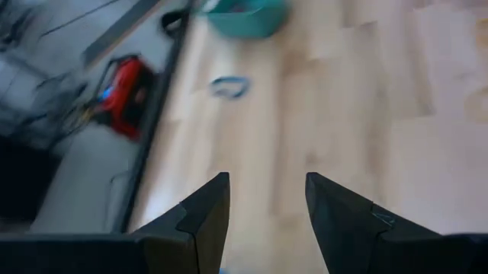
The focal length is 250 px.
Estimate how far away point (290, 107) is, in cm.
33.9
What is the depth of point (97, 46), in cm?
299.5
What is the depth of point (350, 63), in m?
0.33
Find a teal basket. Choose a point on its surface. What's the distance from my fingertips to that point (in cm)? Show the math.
Where the fingertips would meet: pixel (269, 182), depth ≈ 11.0 cm
Teal basket: pixel (242, 18), depth ≈ 38.5 cm
Forward = object depth - fingertip depth = 38.5 - 11.0 = 27.5 cm
Right of the fingertips ≈ -1.5 cm
Down from the fingertips ≈ -20.8 cm
Straight-line distance = √(forward² + right² + down²) = √(27.5² + (-1.5)² + (-20.8)²) = 34.5 cm
